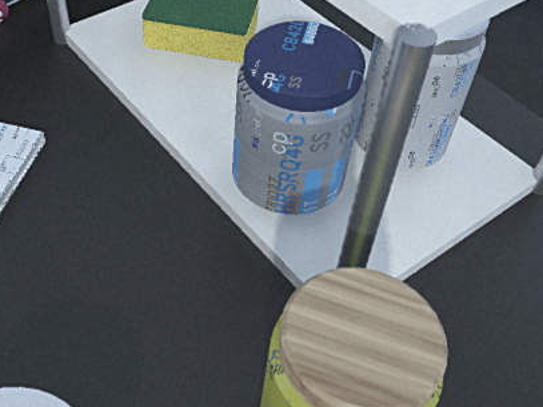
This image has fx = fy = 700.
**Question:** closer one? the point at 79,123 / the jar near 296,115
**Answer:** The jar near 296,115

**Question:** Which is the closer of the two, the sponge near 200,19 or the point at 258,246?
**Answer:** The point at 258,246

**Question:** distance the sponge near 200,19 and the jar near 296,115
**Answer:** 195 mm

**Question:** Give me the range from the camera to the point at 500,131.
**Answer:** 572 mm

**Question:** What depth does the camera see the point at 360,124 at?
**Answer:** 513 mm

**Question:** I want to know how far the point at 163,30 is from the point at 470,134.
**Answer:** 258 mm

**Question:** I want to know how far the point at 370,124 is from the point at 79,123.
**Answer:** 225 mm

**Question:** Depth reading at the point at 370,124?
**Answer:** 500 mm

